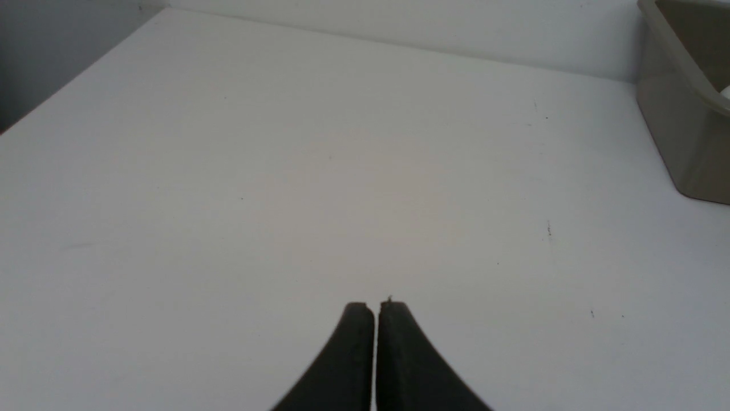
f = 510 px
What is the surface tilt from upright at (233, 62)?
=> 90°
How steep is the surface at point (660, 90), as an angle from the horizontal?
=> 75°
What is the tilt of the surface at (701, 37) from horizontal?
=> 89°
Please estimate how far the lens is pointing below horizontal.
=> 41°
